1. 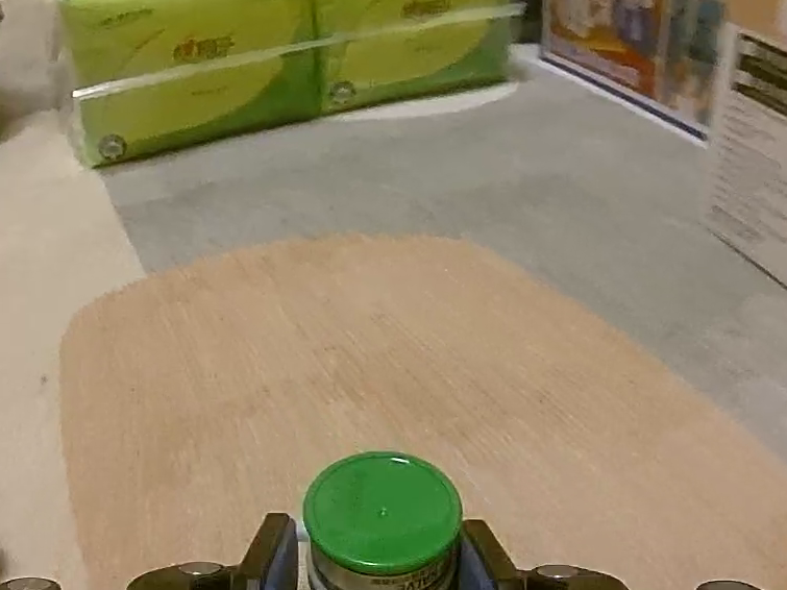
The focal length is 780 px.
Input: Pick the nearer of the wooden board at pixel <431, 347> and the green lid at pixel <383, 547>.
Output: green lid
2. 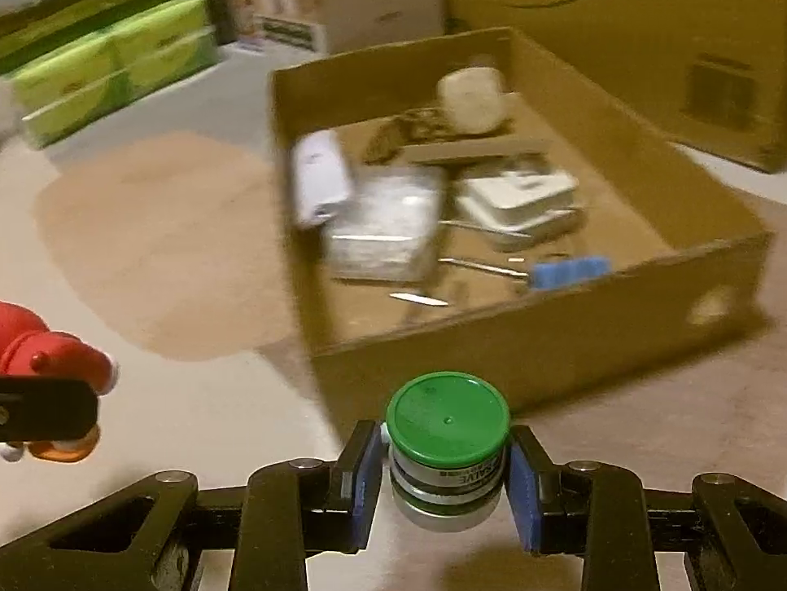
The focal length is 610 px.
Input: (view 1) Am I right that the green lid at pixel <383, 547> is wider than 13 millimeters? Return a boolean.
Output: true
